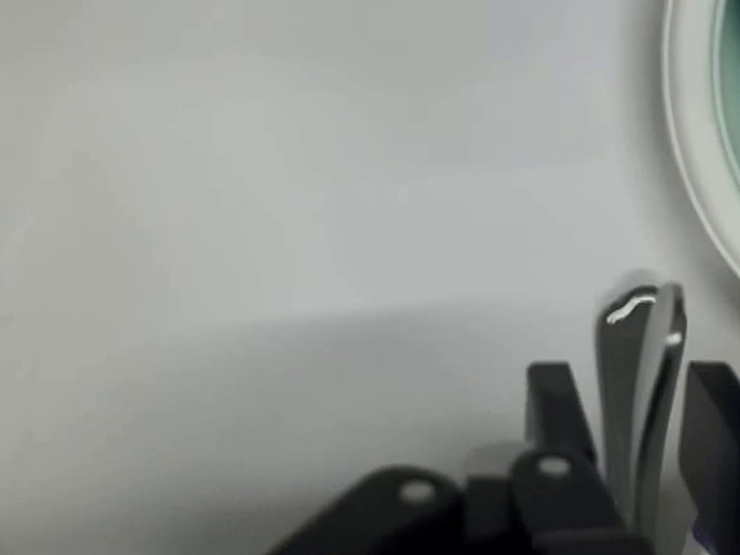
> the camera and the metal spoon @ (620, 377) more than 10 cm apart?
Yes
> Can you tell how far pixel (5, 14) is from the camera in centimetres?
Its depth is about 21.6 cm.
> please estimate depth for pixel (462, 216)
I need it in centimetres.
The camera is 22.7 cm from pixel (462, 216).
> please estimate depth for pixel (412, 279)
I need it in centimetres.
22.8 cm from the camera.
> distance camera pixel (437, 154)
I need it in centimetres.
Approximately 22.4 cm.
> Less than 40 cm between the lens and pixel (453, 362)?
Yes
